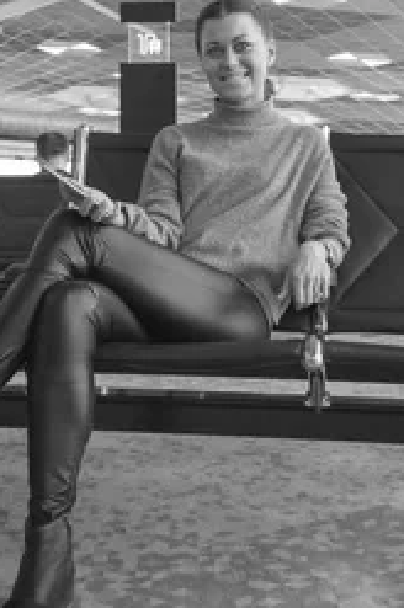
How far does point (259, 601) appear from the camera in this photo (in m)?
1.84

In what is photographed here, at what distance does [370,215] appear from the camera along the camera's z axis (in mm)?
2675

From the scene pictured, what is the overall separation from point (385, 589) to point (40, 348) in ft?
2.98

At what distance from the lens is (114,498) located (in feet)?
8.10

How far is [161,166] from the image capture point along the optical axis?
7.88ft

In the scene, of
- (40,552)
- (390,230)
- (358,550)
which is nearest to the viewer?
(40,552)

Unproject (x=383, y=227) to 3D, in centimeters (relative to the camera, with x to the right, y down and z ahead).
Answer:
(57, -24, 266)

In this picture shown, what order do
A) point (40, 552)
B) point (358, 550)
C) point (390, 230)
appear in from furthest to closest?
point (390, 230)
point (358, 550)
point (40, 552)

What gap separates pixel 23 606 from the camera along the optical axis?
1627mm

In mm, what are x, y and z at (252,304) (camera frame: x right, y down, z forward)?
(127, -3, 2134)

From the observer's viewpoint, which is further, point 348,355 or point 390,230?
point 390,230

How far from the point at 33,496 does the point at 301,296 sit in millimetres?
804

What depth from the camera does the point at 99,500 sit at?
2447mm

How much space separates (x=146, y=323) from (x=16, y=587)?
648 millimetres

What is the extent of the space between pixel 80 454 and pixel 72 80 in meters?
31.0

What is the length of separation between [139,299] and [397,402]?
663 mm

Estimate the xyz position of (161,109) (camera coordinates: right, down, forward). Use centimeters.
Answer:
(-32, -156, 668)

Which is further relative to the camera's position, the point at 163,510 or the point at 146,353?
the point at 163,510

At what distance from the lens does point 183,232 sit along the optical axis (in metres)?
2.35

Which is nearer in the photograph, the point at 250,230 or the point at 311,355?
the point at 311,355

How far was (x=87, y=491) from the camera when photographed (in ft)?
8.32

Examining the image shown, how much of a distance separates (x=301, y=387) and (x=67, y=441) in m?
2.18

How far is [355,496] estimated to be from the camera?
98.7 inches
